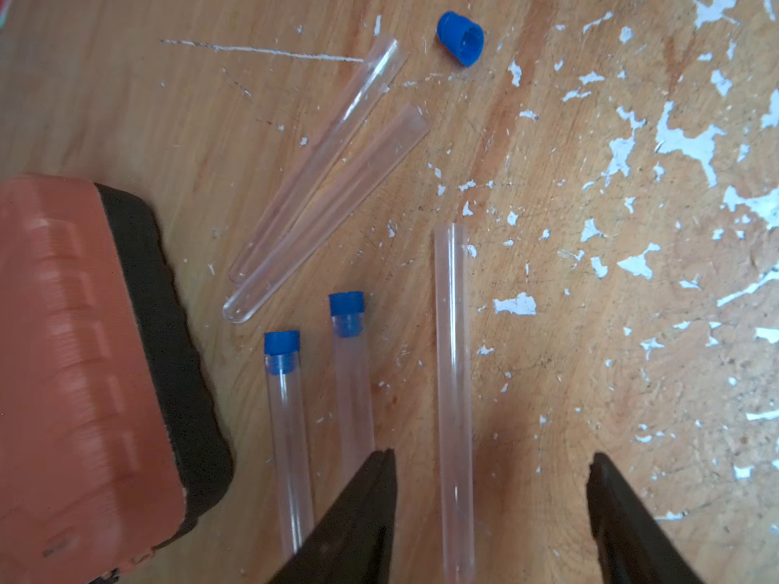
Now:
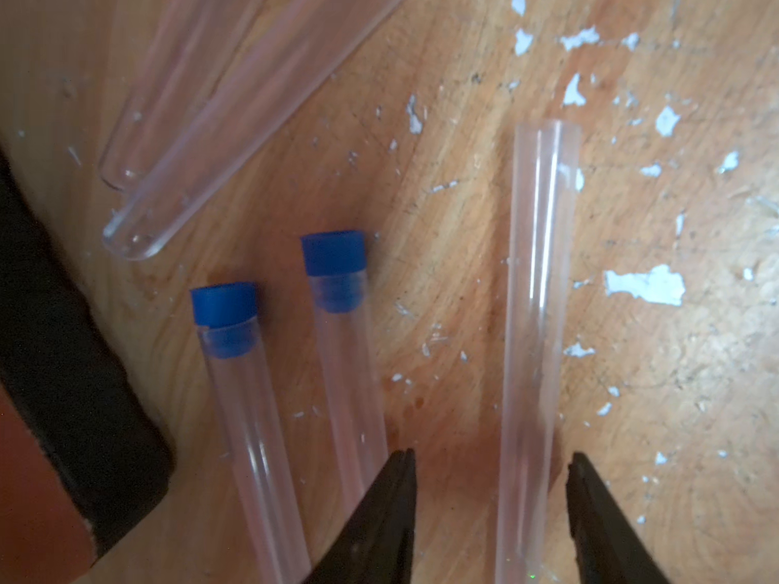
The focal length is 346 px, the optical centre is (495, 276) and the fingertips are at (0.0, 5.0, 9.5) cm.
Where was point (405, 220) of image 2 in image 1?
[386, 283]
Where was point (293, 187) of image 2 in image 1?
[328, 272]
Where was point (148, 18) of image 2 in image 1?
[264, 197]
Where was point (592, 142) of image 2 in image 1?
[478, 232]
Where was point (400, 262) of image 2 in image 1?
[384, 308]
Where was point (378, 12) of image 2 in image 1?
[373, 183]
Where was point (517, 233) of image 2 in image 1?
[440, 284]
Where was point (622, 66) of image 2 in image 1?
[487, 195]
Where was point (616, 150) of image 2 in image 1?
[490, 235]
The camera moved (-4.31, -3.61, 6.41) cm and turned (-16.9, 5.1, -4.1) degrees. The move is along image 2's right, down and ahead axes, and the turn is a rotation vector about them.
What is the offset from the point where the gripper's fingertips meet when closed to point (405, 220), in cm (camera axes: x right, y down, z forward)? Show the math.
Same point in image 1: (386, 283)
Lens distortion: small
Without the rotation = (386, 283) rotated by (16.9, -5.1, 4.1) degrees = (349, 167)
Parallax in x = 349 - 405 = -56 px
Pixels from centre = 349 - 495 = -146 px
Depth = (focal length * move right - pixels from centre * move ahead) / parallax = (346 * (-4.31) - (-146) * 6.41) / (-56) = (-1491.26 - (-935.86)) / (-56) = -555.4 / (-56) = 9.9 cm
Right of the camera = (x - centre x) * depth / focal length = (405 - 495) * 9.9 / 346 = -2.6 cm
Down from the camera = (y - centre y) * depth / focal length = (220 - 276) * 9.9 / 346 = -1.6 cm
Offset = (right, down, depth) - fingertips = (-2.6, -1.6, 9.9) - (0.0, 5.0, 9.5) = (-2.6, -6.6, 0.4) cm
Between the fingers? no
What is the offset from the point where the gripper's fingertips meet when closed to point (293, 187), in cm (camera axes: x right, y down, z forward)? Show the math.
Same point in image 1: (328, 272)
Lens distortion: small, but non-square pixels can throw off triangulation
Depth by eye: about 10.3 cm
Right of the camera: about -6.0 cm
Down from the camera: about -2.5 cm
Offset = (right, down, depth) - fingertips = (-6.0, -2.5, 10.3) - (0.0, 5.0, 9.5) = (-6.0, -7.5, 0.8) cm
Between the fingers? no
